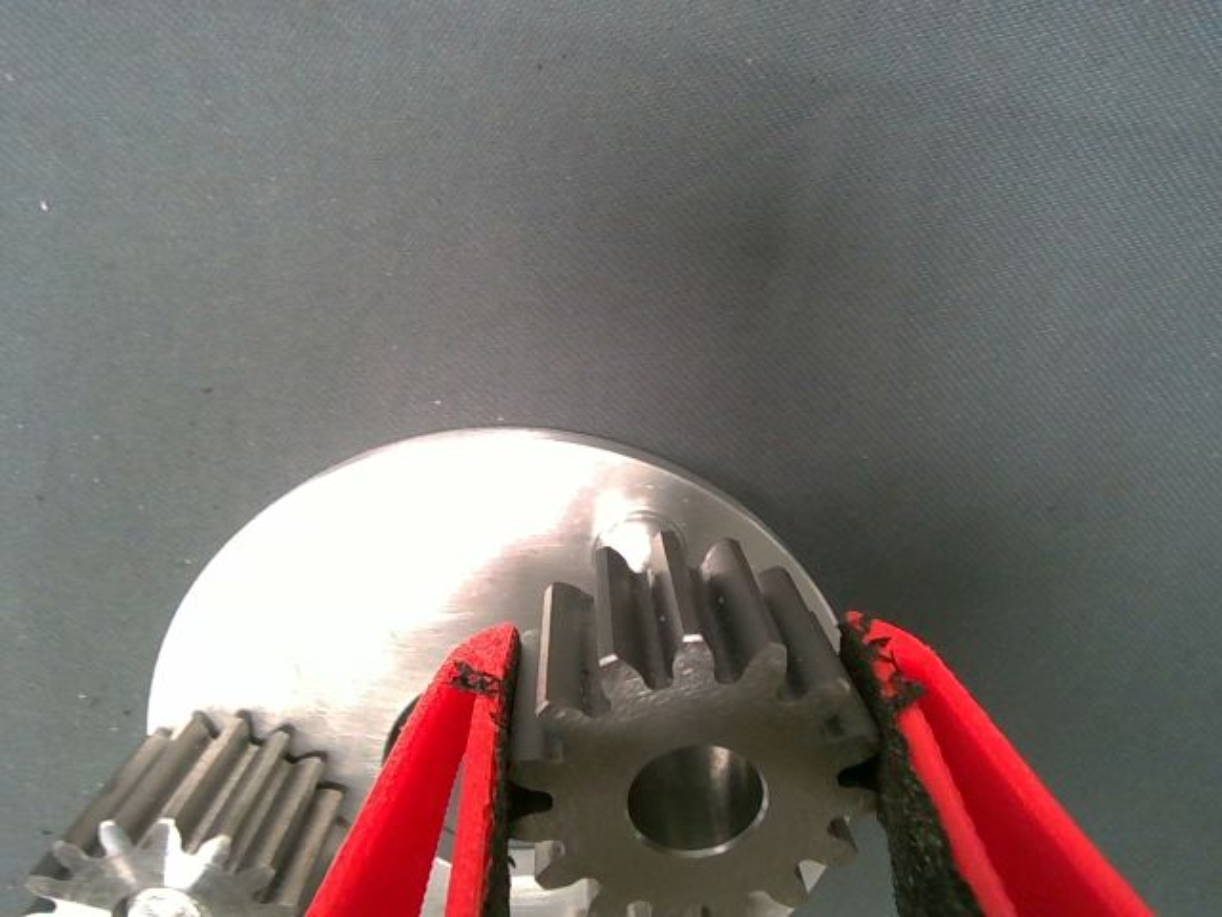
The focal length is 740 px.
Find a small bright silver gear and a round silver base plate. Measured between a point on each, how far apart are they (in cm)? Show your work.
Small bright silver gear: at (694, 721), depth ≈ 7.6 cm
Round silver base plate: at (333, 606), depth ≈ 13.3 cm
Difference in the image plane ≈ 6.0 cm
Depth difference = 13.3 - 7.6 = 5.7 cm
Total distance = √(difference in the image plane² + depth difference²) = √(6.0² + 5.7²) = 8.3 cm
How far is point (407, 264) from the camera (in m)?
0.12
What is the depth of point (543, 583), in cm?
13.4
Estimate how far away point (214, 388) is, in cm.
12.7
